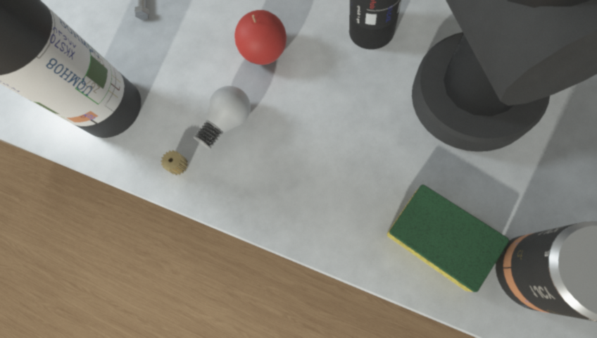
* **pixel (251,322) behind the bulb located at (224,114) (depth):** 54.1 centimetres
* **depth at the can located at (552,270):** 26.9 centimetres
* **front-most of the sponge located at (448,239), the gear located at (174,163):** the sponge
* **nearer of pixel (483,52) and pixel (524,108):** pixel (483,52)
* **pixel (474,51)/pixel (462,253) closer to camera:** pixel (474,51)
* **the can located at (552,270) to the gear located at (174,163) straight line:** 38.5 centimetres
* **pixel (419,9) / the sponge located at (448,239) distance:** 30.3 centimetres
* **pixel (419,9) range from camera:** 47.2 centimetres
